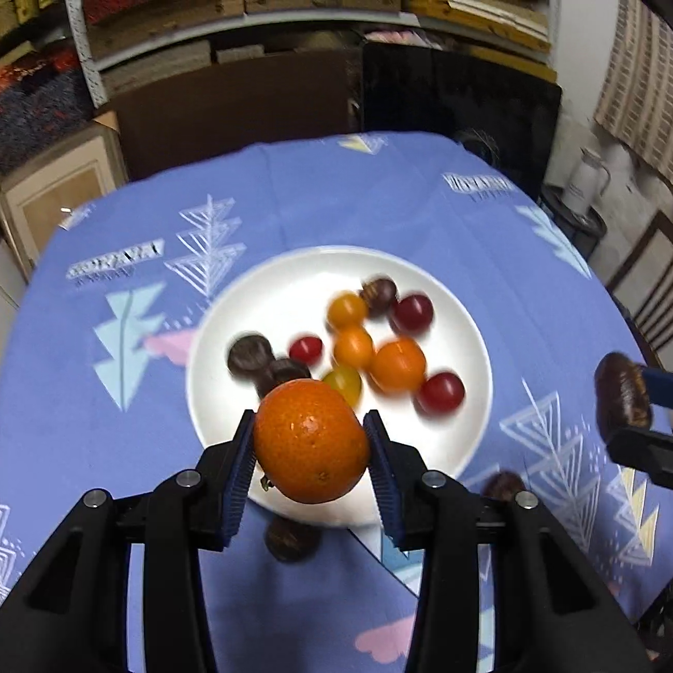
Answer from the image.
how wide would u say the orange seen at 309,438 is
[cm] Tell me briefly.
About 3.5cm, judging by the image.
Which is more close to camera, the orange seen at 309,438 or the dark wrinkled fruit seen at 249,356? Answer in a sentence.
The orange is closest.
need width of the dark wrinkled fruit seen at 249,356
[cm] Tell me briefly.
Approximately 4.1cm.
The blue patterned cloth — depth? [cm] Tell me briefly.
Estimated at 27.0cm.
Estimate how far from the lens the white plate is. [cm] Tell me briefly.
31.4cm.
